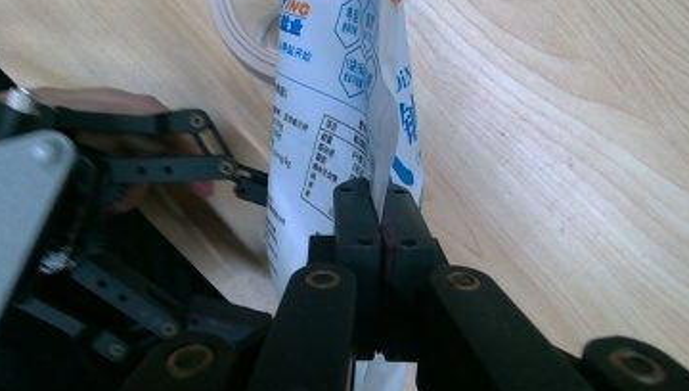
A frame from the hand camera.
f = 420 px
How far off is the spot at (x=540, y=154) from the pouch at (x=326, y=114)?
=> 7.2 in.
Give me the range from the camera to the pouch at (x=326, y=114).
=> 5.3 in.
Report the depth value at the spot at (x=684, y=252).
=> 10.5 in.
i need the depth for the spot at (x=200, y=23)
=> 10.2 in.
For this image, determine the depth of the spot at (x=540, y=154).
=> 10.4 in.
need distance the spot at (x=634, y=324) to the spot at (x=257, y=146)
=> 10.4 in.
